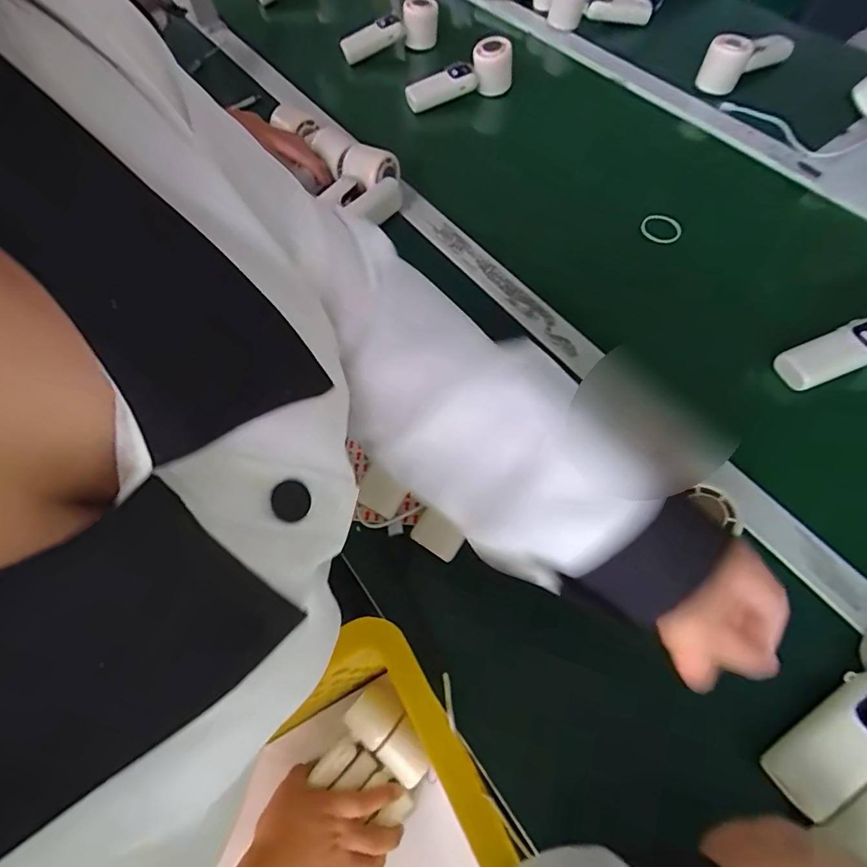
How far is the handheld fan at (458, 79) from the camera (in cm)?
71.9
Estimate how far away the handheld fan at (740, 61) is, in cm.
71.5
